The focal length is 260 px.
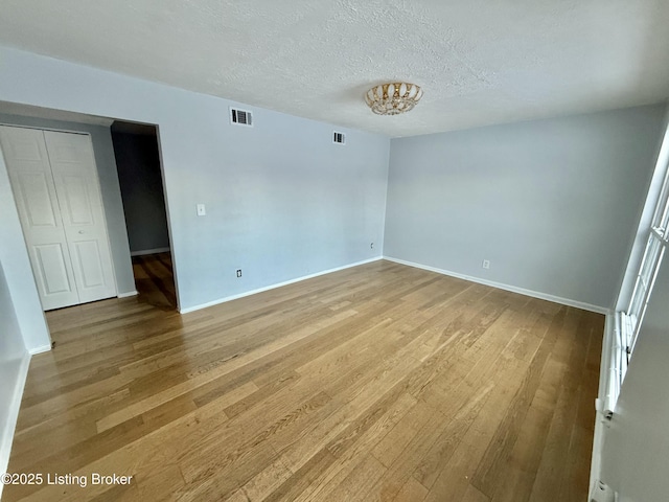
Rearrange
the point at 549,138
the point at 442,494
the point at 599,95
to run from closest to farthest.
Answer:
1. the point at 442,494
2. the point at 599,95
3. the point at 549,138

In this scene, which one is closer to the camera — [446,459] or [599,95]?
[446,459]

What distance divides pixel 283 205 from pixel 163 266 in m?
2.80

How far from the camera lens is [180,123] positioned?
260 cm

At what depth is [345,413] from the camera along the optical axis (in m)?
1.68

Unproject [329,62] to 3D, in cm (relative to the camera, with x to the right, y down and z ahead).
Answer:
(-3, -140, 192)

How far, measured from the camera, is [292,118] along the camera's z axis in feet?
11.3

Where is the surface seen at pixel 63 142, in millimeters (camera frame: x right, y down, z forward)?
(-2980, -1189, 2840)

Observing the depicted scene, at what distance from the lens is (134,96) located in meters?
2.30

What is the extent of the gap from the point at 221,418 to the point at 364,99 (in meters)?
3.04

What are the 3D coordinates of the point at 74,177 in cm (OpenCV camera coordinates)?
(-298, -84, 296)

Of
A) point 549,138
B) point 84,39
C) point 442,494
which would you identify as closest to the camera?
point 442,494

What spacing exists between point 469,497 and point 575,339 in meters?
2.23

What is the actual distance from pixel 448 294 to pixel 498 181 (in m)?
1.78

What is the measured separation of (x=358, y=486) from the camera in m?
1.26

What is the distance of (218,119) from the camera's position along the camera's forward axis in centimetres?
283

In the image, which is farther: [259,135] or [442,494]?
[259,135]

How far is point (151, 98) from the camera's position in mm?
2391

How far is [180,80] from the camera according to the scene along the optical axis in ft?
7.60

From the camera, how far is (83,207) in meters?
3.04

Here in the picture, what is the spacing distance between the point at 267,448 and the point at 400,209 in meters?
4.28

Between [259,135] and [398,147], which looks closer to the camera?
[259,135]

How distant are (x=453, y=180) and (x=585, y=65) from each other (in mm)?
2329
